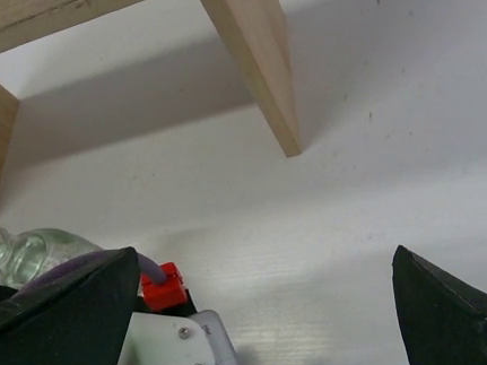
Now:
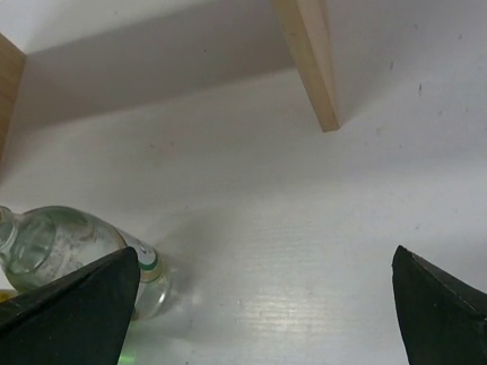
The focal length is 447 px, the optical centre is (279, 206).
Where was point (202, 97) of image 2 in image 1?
[180, 132]
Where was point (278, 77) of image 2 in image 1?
[247, 111]
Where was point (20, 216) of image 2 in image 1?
[16, 237]
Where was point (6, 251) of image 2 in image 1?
[2, 267]
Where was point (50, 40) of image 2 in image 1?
[41, 85]
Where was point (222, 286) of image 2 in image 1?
[199, 299]
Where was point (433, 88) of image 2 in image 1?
[381, 115]
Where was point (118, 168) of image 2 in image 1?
[104, 199]
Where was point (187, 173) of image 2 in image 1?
[166, 200]
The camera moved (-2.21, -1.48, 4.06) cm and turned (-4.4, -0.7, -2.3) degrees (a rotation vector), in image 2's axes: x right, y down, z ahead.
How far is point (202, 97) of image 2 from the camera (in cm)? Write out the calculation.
Same point in image 1: (180, 132)
Lens distortion: small
Without the rotation = (180, 132) rotated by (4.4, 0.7, 2.3) degrees = (188, 93)
Disparity in x = 188 - 202 = -14 px
Pixels from centre = 188 - 279 = -91 px
Depth = (focal length * move right - pixels from centre * move ahead) / disparity = (447 * (-2.21) - (-91) * 4.06) / (-14) = (-987.87 - (-369.46)) / (-14) = -618.41 / (-14) = 44.2 cm
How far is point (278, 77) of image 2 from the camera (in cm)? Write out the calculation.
Same point in image 1: (247, 111)
Lens distortion: small
Without the rotation = (247, 111) rotated by (4.4, 0.7, 2.3) degrees = (257, 73)
Disparity in x = 257 - 278 = -21 px
Pixels from centre = 257 - 279 = -22 px
Depth = (focal length * move right - pixels from centre * move ahead) / disparity = (447 * (-2.21) - (-22) * 4.06) / (-21) = (-987.87 - (-89.32)) / (-21) = -898.55 / (-21) = 42.8 cm
